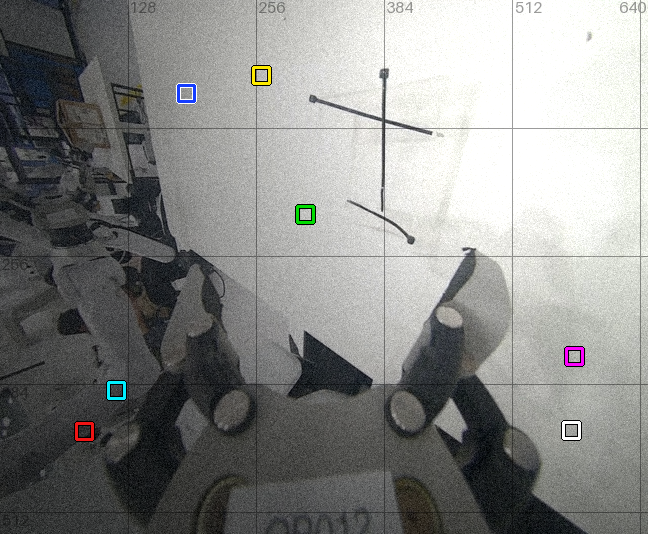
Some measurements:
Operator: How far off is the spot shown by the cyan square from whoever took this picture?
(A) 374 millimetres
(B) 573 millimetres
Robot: (B) 573 millimetres
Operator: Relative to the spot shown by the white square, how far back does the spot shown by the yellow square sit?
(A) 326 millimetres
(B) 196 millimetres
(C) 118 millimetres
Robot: (C) 118 millimetres
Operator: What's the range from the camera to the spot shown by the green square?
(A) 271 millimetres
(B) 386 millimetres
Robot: (A) 271 millimetres
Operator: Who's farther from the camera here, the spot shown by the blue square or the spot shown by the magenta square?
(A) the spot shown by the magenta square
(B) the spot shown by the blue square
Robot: (B) the spot shown by the blue square
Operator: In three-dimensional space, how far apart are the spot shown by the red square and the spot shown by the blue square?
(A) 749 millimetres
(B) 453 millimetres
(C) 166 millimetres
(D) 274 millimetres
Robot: (A) 749 millimetres
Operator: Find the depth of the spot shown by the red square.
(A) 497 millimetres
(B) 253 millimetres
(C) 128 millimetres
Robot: (A) 497 millimetres
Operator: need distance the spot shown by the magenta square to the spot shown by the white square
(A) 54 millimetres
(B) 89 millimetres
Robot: (A) 54 millimetres
